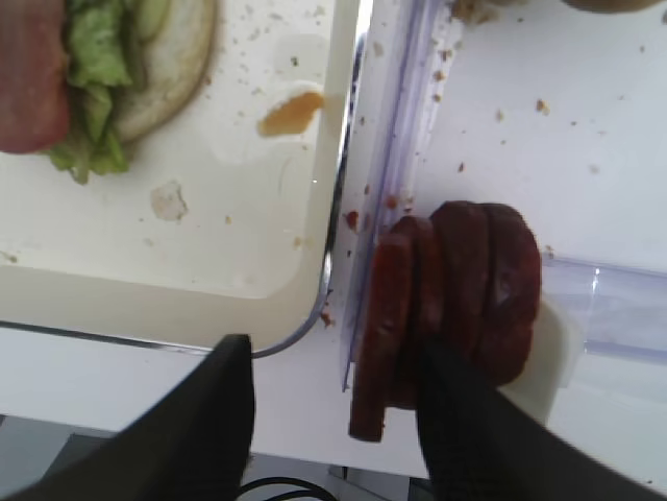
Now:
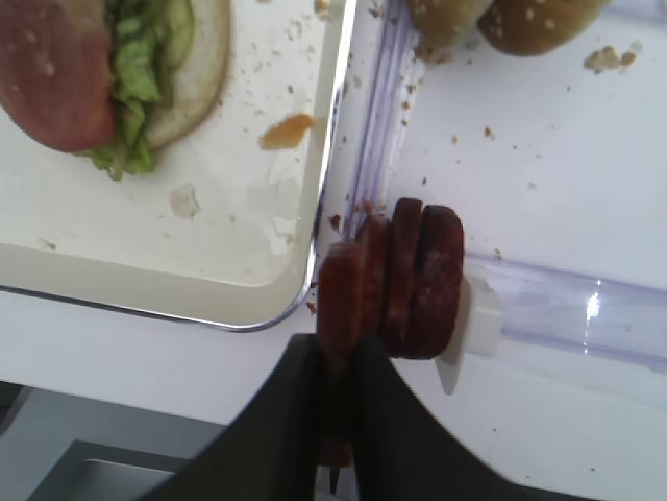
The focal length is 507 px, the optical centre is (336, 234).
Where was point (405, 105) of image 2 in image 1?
[438, 76]
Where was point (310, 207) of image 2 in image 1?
[322, 203]
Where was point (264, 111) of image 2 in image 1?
[263, 89]
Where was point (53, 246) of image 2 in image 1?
[14, 259]
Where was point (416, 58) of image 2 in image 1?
[452, 17]
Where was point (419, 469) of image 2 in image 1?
on the gripper
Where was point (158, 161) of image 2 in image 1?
[134, 156]
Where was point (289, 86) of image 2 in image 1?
[293, 57]
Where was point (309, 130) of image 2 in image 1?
[318, 112]
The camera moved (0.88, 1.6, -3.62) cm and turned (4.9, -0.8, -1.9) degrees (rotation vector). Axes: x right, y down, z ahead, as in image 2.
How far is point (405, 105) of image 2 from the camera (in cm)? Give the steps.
In image 1: (438, 76)
Lens distortion: small
With the camera's turn undone = (438, 76) rotated by (-4.9, 0.8, 1.9) degrees = (447, 126)
Shift in x = 447 − 405 = 42 px
Pixels from centre = 447 − 336 = 111 px
Depth = (focal length × move right − pixels from centre × move ahead) ÷ shift = (507 × 0.88 − 111 × (-3.62)) ÷ 42 = (446.16 − (-401.82)) ÷ 42 = 847.98 ÷ 42 = 20.2 cm
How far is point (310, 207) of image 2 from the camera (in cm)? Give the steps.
In image 1: (322, 203)
Lens distortion: small
With the camera's turn undone = (322, 203) rotated by (-4.9, 0.8, 1.9) degrees = (329, 246)
Shift in y = 246 − 207 = 39 px
Pixels from centre = 246 − 234 = 12 px
Depth = (focal length × move down − pixels from centre × move ahead) ÷ shift = (507 × 1.6 − 12 × (-3.62)) ÷ 39 = (811.2 − (-43.44)) ÷ 39 = 854.64 ÷ 39 = 21.9 cm
